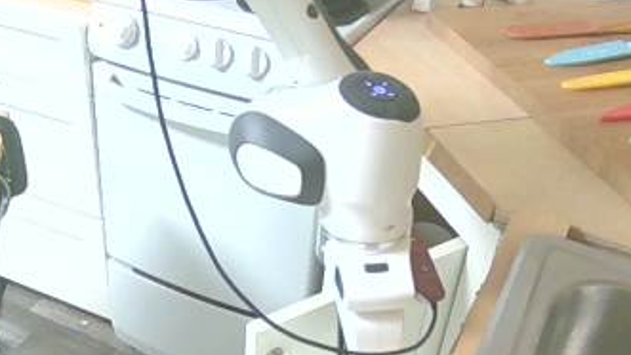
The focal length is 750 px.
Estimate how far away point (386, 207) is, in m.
0.651
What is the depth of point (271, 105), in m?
0.661
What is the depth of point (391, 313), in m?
0.670
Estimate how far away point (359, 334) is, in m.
0.670
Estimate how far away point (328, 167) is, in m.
0.646
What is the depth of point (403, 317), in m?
0.670
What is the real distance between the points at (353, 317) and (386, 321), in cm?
2.9
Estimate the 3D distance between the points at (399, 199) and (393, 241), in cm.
4.5
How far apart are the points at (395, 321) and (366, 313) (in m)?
0.026
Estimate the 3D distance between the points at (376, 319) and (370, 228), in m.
0.082
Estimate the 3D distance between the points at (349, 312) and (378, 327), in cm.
2.9
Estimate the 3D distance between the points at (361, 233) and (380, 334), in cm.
9.2
